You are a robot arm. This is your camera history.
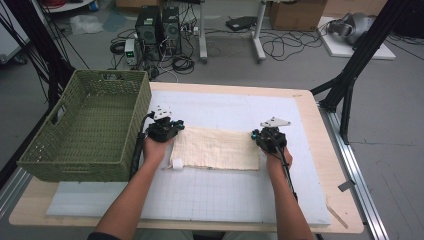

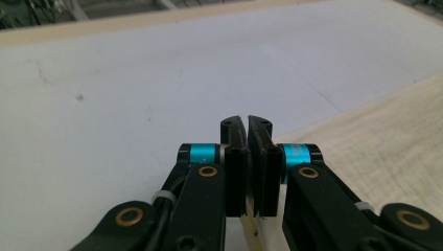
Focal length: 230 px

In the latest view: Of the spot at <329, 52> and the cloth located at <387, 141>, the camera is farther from the spot at <329, 52>.
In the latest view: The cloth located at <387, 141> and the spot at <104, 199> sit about 0.207 m from each other.
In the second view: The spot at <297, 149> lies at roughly 0.084 m from the camera.
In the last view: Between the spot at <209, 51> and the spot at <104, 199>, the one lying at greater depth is the spot at <209, 51>.
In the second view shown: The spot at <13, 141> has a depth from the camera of 0.142 m.
